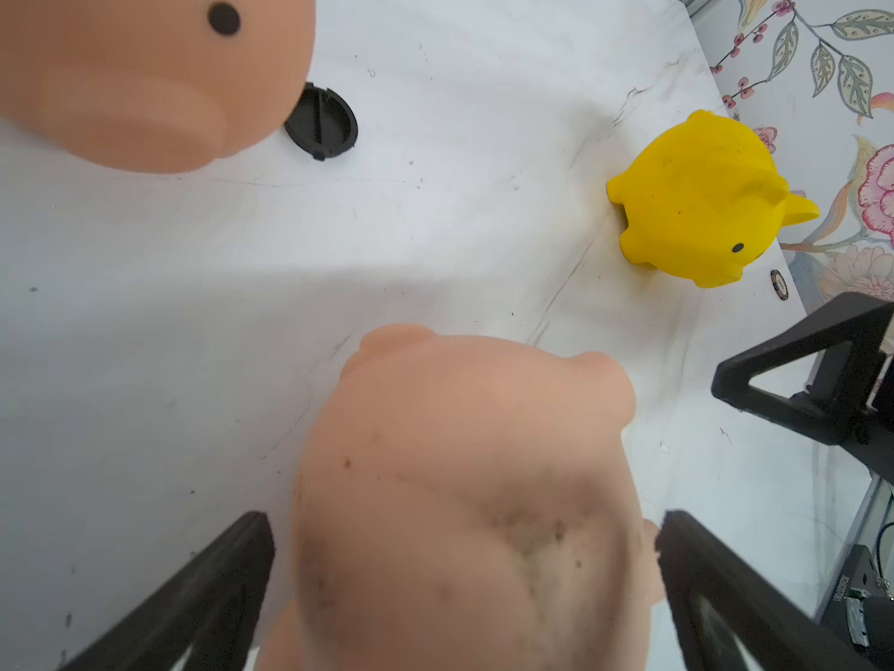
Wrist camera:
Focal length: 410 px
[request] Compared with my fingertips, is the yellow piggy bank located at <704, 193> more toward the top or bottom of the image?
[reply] Top.
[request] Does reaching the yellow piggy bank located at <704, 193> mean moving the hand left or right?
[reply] Right.
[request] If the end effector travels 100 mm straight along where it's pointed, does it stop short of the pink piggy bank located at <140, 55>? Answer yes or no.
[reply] No.
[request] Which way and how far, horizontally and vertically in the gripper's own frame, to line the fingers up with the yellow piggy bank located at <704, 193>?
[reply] Right: 16 cm, up: 3 cm.
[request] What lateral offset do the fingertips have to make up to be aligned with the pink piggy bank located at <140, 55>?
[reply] Left: 8 cm.
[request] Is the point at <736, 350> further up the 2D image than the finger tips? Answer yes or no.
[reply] Yes.
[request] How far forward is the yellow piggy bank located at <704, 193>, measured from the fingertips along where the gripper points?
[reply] 21 cm.
